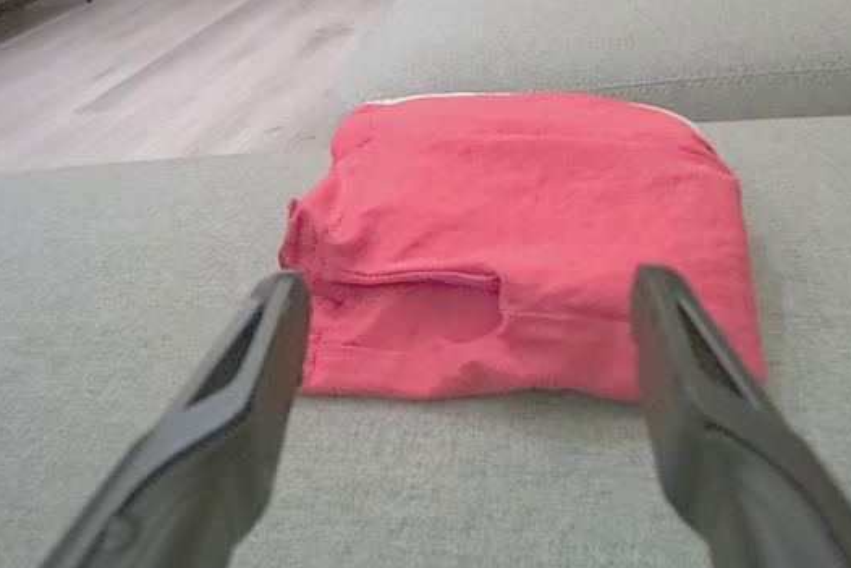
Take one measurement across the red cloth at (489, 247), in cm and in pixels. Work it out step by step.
True span ≈ 15.3 cm
Edge pixels: (282, 247), (746, 247)
Span in the image = 746 − 282 = 464 px
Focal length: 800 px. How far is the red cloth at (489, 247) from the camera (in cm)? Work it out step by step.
Depth = focal length × true span / span in the image = 800 × 15.3 / 464 = 26.4 cm
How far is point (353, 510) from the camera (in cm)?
21.7
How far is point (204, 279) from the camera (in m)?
0.329
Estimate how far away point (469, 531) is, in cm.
20.7
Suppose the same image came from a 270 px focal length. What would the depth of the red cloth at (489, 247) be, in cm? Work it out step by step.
Depth = focal length × true span / span in the image = 270 × 15.3 / 464 = 8.9 cm
